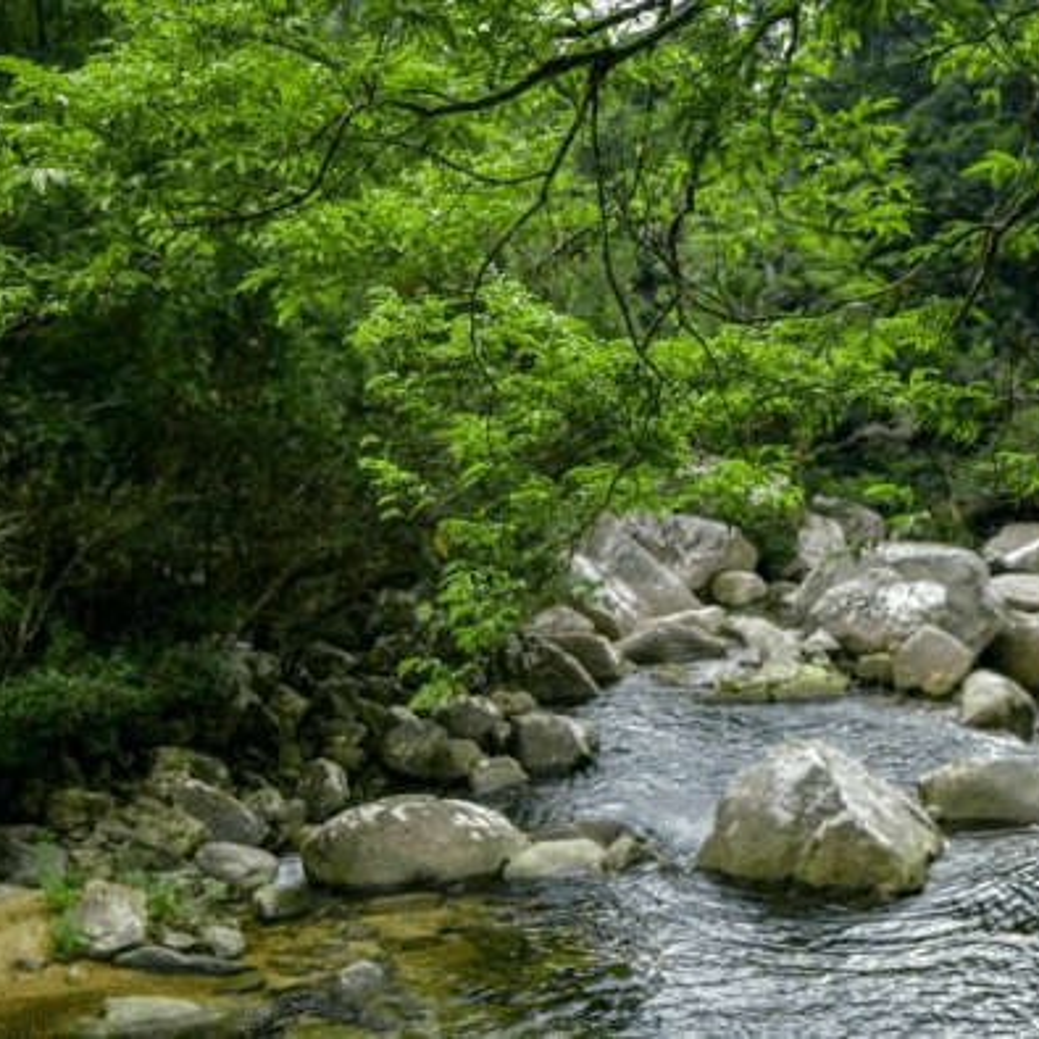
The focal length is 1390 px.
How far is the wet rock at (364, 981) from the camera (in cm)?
721.9
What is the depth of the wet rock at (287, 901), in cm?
847.7
